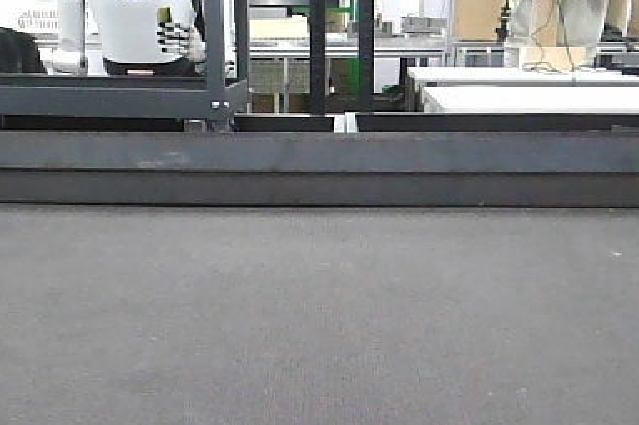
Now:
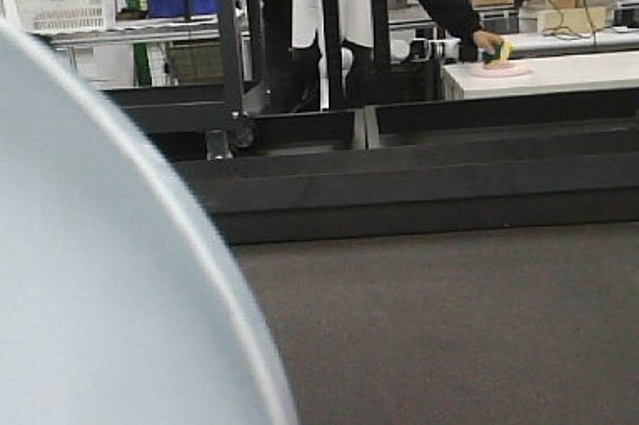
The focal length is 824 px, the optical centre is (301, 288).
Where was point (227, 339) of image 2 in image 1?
moved
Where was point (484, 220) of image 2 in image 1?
[459, 196]
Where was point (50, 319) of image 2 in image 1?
out of view
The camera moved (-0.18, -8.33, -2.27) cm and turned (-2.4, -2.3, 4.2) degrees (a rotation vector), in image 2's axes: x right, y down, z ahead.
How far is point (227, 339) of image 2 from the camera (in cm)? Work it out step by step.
In image 1: it moved, so can't triangulate
Depth ≈ 13.1 cm
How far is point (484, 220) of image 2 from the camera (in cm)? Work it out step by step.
In image 1: (459, 196)
Lens distortion: small
Corrected for the turn = (459, 196) rotated by (2.4, 2.3, -4.2) degrees = (486, 147)
Shift in y = 147 − 220 = -73 px
Pixels from centre = 147 − 288 = -141 px
Depth = (focal length × move down − pixels from centre × move ahead) ÷ shift = (824 × (-8.33) − (-141) × (-2.27)) ÷ (-73) = (-6863.92 − 320.07) ÷ (-73) = -7183.99 ÷ (-73) = 98.4 cm
